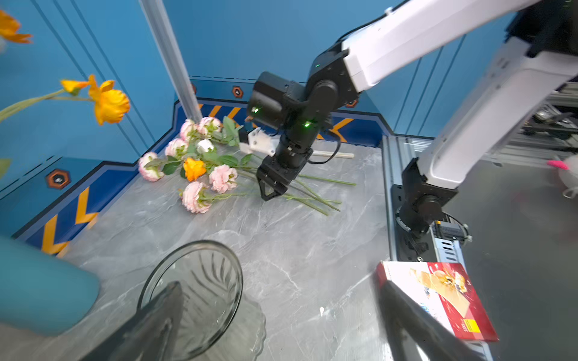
The camera sees point (199, 88) at a depth of 0.77 m.
Of the two, point (343, 101) and point (41, 149), the farther is point (41, 149).
A string stretched from point (199, 88) to point (269, 53) would measure 0.32 m.
